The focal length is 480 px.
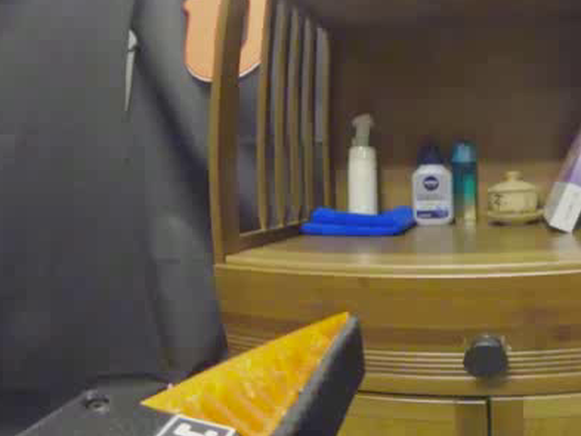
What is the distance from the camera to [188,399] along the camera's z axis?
0.11m

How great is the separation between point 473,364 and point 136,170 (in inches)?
47.47

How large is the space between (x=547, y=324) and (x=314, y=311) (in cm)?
21.8

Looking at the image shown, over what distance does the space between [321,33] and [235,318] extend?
55.7 centimetres

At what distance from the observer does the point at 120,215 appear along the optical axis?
133.1 cm

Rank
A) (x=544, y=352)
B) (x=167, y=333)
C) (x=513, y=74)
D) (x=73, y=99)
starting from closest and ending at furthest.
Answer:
(x=544, y=352) < (x=513, y=74) < (x=73, y=99) < (x=167, y=333)

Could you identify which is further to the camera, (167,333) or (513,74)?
(167,333)

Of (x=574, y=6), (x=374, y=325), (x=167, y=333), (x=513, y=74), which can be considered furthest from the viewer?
(x=167, y=333)

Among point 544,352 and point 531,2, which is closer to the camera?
point 544,352

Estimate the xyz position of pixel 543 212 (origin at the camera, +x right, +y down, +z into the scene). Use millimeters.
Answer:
(356, -2, 612)

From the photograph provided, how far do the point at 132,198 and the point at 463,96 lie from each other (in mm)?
1015

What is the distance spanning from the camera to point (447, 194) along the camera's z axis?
2.285 feet

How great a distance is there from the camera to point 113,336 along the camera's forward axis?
1.31 meters

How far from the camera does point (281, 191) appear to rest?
0.64 meters

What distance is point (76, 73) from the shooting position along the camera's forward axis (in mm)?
1176

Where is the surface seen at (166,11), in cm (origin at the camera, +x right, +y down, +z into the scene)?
(-42.8, -66.0, 128.3)

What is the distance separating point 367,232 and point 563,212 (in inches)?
10.20

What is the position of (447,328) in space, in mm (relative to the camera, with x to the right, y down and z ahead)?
(134, 120, 410)

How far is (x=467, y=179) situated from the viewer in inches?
27.42

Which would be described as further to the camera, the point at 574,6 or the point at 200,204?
the point at 200,204

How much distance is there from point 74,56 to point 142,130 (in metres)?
0.33

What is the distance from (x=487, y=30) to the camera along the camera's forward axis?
0.67 m

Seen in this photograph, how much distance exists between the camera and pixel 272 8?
23.58 inches
